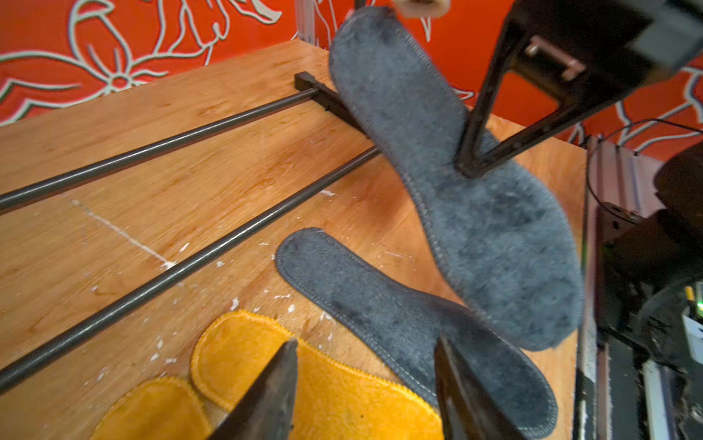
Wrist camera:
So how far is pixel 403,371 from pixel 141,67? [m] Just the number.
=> 0.606
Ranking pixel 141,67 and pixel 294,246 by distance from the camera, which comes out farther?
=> pixel 141,67
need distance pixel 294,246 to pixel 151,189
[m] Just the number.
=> 0.194
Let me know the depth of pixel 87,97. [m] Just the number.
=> 0.396
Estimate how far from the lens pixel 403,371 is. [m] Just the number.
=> 0.193
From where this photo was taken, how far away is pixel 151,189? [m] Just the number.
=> 0.291
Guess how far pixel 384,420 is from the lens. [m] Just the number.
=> 0.172
